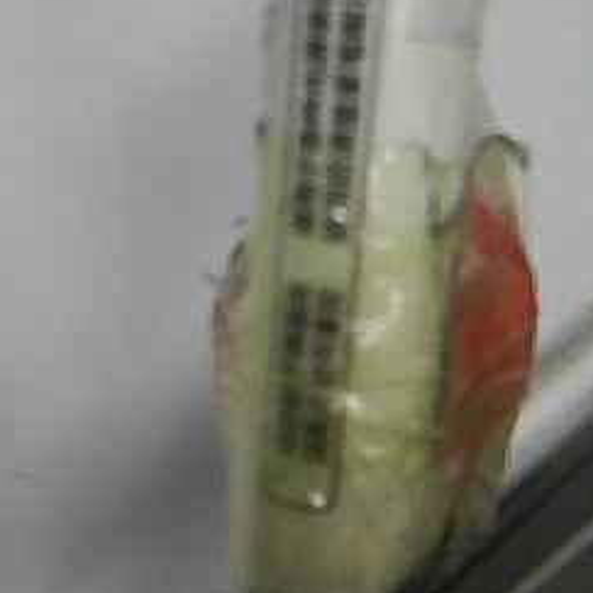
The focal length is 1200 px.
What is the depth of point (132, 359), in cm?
17.8
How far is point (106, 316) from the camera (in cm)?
17.2
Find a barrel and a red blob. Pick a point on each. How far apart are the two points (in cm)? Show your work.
Barrel: pixel (345, 313), depth ≈ 8.4 cm
Red blob: pixel (496, 313), depth ≈ 9.6 cm
Difference in the image plane ≈ 1.3 cm
Depth difference = 9.6 - 8.4 = 1.2 cm
Straight-line distance = √(difference in the image plane² + depth difference²) = √(1.3² + 1.2²) = 1.8 cm
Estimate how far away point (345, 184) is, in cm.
8.1
